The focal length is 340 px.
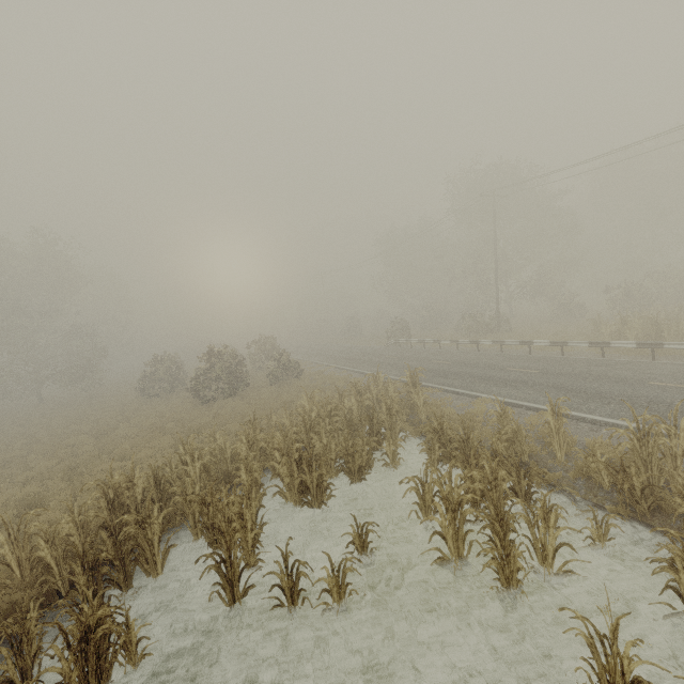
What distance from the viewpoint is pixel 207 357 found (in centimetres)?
2145

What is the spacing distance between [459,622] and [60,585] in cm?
788

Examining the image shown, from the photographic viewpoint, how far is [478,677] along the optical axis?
190 inches

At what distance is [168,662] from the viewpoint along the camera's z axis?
5.56m

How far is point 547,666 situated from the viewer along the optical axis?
190 inches

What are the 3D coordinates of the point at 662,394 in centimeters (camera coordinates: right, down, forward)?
(1006, 166, 1075)

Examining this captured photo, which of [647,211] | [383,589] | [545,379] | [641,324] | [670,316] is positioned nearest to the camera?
[383,589]

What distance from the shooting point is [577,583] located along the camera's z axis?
602 centimetres

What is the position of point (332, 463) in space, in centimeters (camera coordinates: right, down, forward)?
(-27, 358, 1009)

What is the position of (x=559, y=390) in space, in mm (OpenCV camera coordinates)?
(8173, 1827, 12852)

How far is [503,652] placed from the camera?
509 cm

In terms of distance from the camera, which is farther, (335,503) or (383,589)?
(335,503)

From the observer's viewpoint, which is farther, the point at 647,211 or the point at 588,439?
the point at 647,211

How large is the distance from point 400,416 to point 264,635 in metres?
7.94

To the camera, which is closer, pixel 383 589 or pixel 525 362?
pixel 383 589

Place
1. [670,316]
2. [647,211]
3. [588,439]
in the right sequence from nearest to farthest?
[588,439], [670,316], [647,211]

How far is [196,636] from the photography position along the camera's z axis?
5953 millimetres

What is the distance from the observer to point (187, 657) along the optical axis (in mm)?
5602

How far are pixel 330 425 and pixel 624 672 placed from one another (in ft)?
26.4
